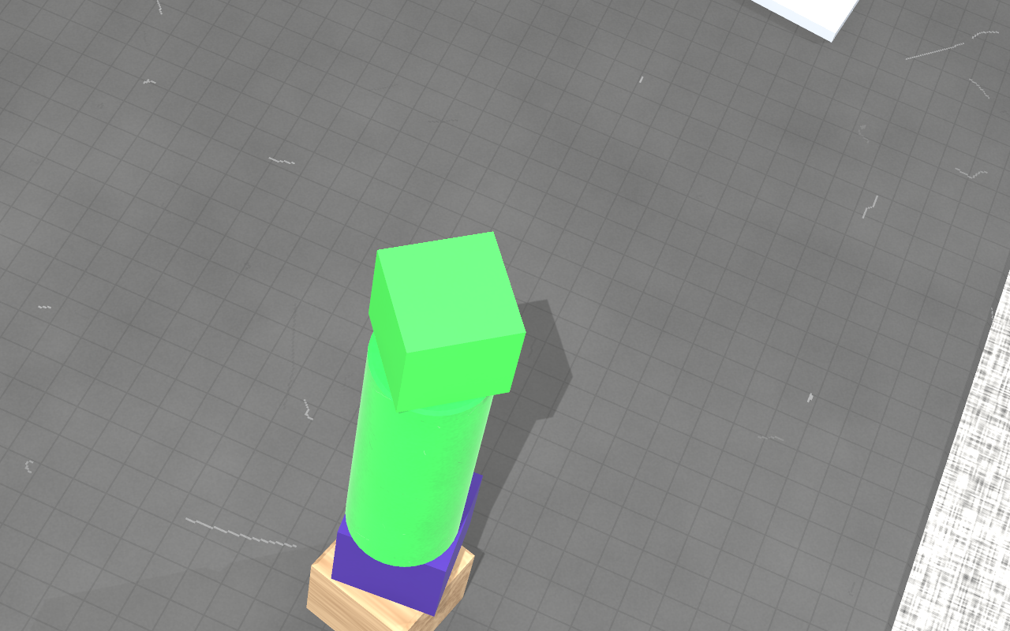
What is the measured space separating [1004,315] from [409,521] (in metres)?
1.362

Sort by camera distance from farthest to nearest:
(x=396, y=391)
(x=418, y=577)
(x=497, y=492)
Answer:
(x=497, y=492) > (x=418, y=577) > (x=396, y=391)

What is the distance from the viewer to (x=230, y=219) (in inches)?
23.37

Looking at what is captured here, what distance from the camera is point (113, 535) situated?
53.4 centimetres

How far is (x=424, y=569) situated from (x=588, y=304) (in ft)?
0.463

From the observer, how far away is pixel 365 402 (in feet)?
1.389

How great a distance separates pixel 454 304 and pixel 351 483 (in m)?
0.085

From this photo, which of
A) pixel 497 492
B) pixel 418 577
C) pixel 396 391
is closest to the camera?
pixel 396 391

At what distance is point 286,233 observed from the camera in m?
0.594

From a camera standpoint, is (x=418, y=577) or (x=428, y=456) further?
(x=418, y=577)

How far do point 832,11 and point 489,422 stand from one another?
0.674 ft

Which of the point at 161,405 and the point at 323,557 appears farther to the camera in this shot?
the point at 161,405

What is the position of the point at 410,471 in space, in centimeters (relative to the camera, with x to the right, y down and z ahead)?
(-2.1, 3.5, 43.0)

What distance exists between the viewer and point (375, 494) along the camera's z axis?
44.7 centimetres

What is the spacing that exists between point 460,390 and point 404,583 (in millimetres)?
101

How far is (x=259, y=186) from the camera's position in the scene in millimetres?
601

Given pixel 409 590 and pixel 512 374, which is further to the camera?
pixel 409 590

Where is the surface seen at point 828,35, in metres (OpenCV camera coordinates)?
(0.112, -0.097, 0.663)

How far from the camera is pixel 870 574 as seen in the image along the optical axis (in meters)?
0.559

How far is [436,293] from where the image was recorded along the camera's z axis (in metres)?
0.393

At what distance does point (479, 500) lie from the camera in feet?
1.819

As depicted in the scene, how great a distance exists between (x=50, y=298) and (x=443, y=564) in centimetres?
16.6

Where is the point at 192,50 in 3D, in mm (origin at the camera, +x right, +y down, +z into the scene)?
(-102, -87, 626)
